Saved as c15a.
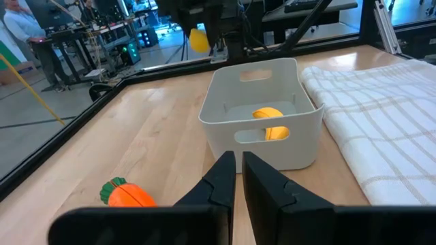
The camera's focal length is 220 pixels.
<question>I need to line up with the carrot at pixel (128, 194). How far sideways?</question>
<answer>4.4 in left</answer>
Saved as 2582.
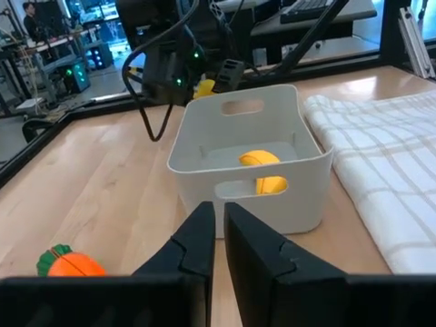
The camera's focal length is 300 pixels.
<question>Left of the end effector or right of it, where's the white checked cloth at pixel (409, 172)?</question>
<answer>Right</answer>
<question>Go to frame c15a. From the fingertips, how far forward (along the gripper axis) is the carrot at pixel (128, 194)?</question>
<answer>Approx. 4.0 in</answer>
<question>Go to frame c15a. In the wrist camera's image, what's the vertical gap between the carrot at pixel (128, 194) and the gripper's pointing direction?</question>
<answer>3.9 in down</answer>
